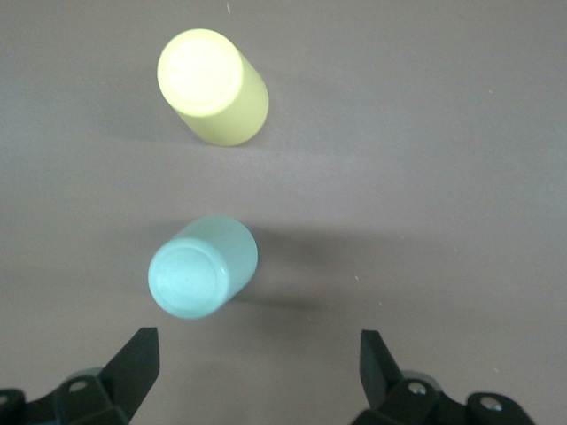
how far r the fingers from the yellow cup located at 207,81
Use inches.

6 inches in a straight line.

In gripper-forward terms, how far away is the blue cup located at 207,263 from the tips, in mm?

Estimated 68 millimeters.

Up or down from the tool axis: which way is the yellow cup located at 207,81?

It's up in the gripper's frame.

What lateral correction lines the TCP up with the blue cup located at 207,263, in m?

0.04 meters to the left or so.

